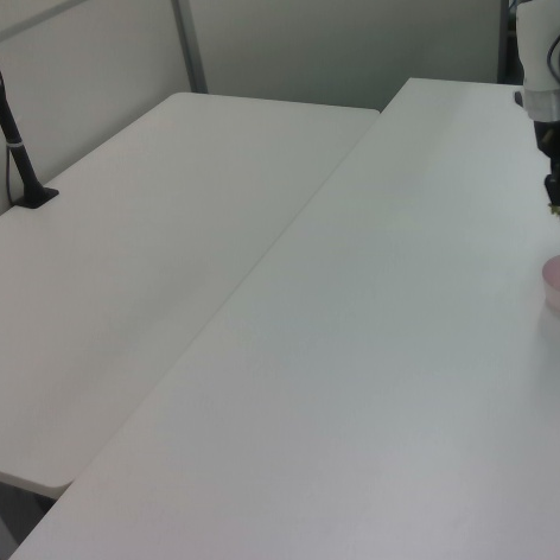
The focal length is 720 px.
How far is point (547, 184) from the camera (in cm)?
108.7
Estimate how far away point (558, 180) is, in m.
1.08
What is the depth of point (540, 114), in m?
1.05
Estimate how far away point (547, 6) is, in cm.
96.7
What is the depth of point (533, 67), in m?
1.02
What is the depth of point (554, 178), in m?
1.08
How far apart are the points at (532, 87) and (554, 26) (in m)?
0.09
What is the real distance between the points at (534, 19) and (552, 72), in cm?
7.8
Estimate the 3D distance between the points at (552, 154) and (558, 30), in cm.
18.6
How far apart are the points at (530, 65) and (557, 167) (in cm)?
16.2
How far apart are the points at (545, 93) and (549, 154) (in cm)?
10.1
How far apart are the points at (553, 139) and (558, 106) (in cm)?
5.5
